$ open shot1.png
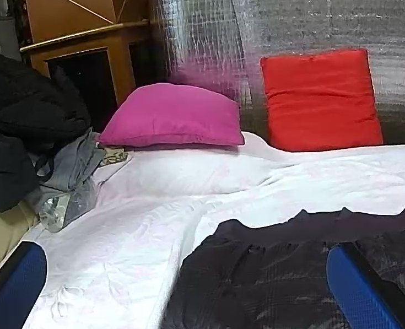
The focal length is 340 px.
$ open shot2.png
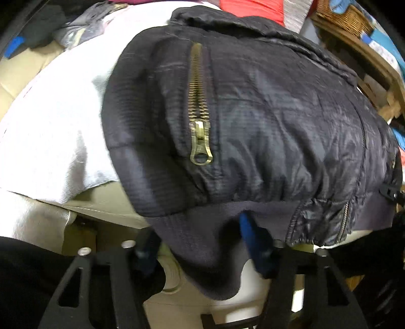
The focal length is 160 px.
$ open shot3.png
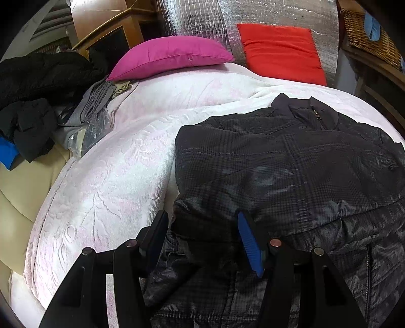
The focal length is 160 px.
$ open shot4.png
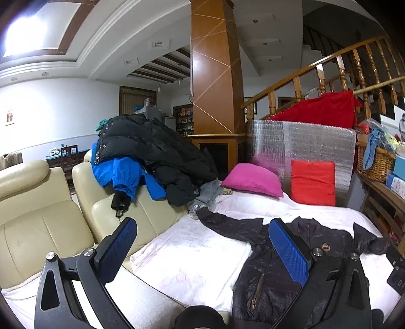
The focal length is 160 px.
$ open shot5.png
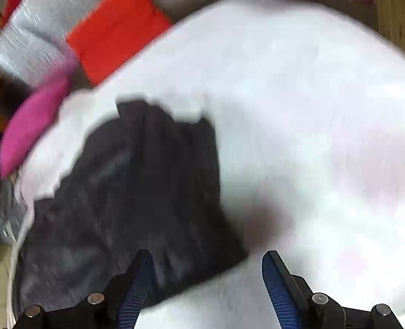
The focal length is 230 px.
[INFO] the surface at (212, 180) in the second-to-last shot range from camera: 39.3 inches
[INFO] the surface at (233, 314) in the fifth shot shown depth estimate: 6.1 inches
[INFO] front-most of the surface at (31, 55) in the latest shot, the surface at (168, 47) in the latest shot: the surface at (168, 47) in the latest shot
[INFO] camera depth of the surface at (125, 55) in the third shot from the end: 13.7 inches
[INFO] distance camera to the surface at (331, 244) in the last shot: 5.6 inches
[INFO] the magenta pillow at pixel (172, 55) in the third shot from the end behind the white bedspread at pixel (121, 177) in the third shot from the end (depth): 3.3 inches
